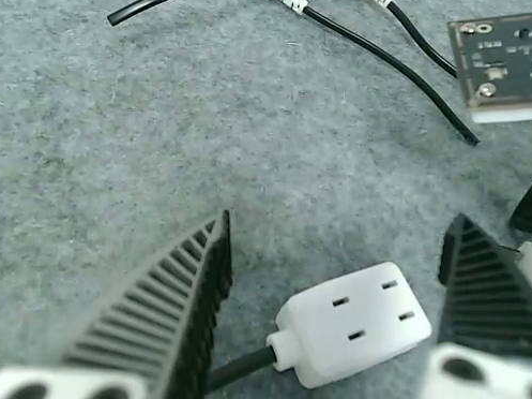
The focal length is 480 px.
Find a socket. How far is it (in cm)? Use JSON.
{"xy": [351, 322], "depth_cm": 16.7}
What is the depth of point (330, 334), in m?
0.163
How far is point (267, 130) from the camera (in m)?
0.238
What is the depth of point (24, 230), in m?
0.177
